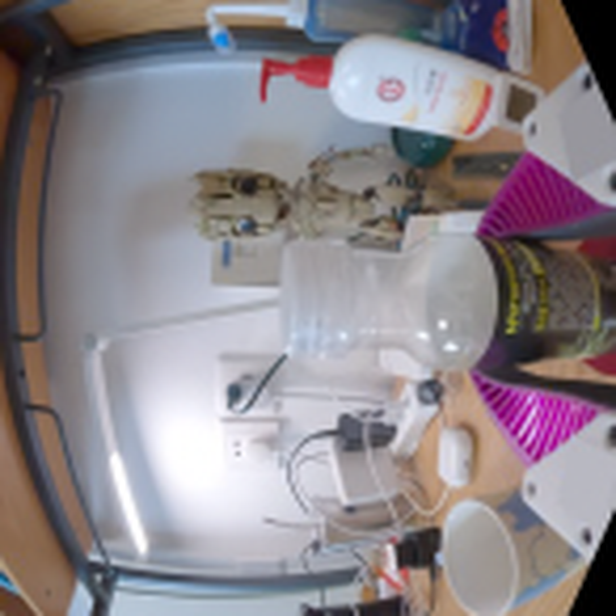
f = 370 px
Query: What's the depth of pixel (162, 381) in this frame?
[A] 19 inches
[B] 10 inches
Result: [A]
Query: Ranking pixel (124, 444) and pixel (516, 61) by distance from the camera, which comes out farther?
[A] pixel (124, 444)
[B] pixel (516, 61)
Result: [A]
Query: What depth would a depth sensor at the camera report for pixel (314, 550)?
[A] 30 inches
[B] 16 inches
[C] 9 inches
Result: [B]
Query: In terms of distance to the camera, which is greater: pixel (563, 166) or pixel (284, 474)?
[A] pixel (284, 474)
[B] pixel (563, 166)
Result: [A]
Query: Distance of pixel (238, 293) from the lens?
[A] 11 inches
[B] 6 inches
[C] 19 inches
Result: [C]
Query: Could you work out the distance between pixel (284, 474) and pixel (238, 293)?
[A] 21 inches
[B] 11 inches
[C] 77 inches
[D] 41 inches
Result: [B]
